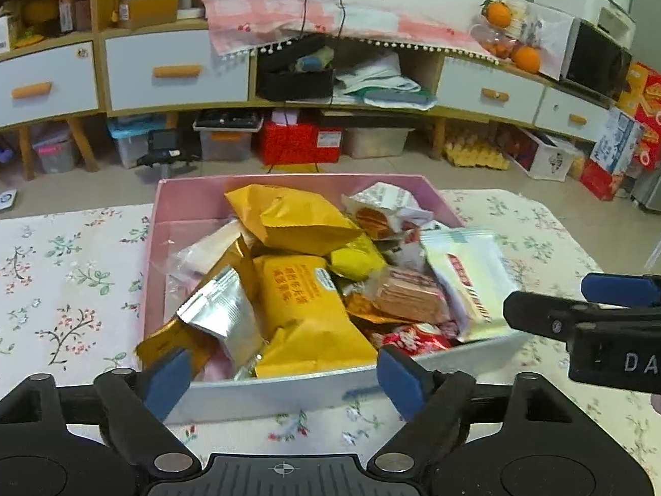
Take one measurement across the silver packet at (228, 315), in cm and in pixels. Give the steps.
Real size ≈ 4.7 cm
Edge pixels: (201, 287), (261, 350)
Size in the image = sqrt((261 - 201)^2 + (350 - 287)^2) = 87 px
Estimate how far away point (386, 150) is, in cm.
113.5
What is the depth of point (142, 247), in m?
0.312
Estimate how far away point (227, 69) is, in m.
0.844
